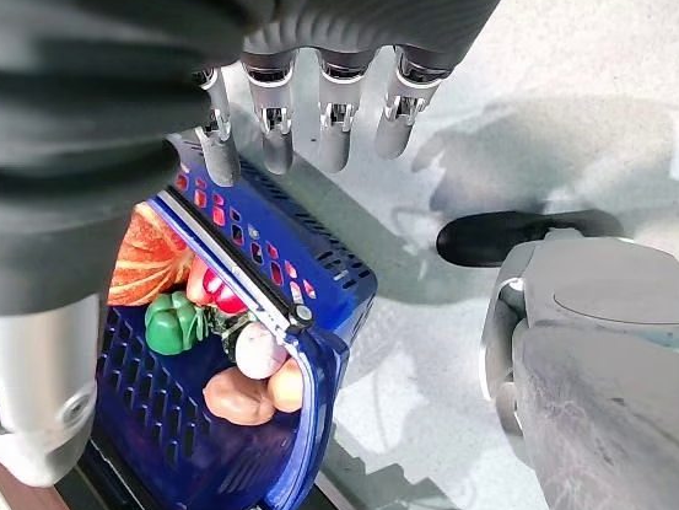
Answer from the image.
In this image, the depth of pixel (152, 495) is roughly 37.6 cm.
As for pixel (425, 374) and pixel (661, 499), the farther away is pixel (425, 374).
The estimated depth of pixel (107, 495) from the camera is 35.5 cm.
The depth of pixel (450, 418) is 63.7 cm.
